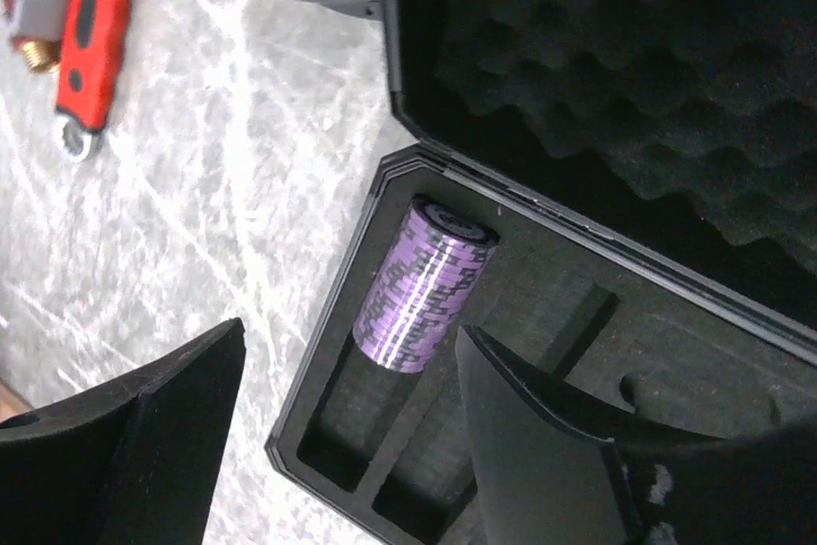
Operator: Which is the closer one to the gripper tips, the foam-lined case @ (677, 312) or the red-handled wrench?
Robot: The foam-lined case
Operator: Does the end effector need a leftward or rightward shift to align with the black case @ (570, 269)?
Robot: Right
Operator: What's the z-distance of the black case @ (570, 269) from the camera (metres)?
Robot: 0.191 m
